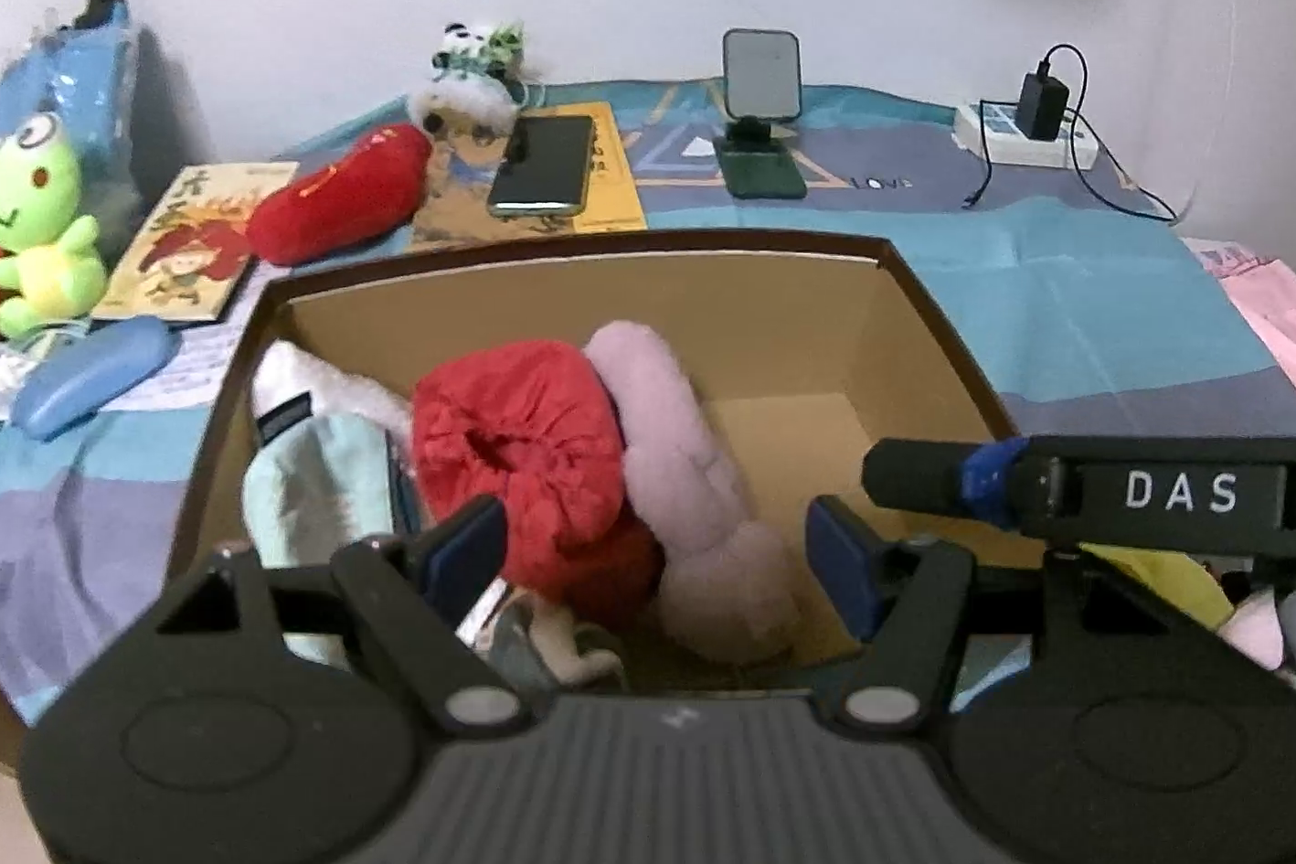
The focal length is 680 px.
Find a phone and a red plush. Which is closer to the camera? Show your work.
Phone: at (545, 169), depth: about 53.6 cm
Red plush: at (367, 194), depth: about 46.7 cm
Comparison: 46.7 < 53.6
Answer: red plush
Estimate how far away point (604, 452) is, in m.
0.253
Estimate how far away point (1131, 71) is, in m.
0.674
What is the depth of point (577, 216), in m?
0.502
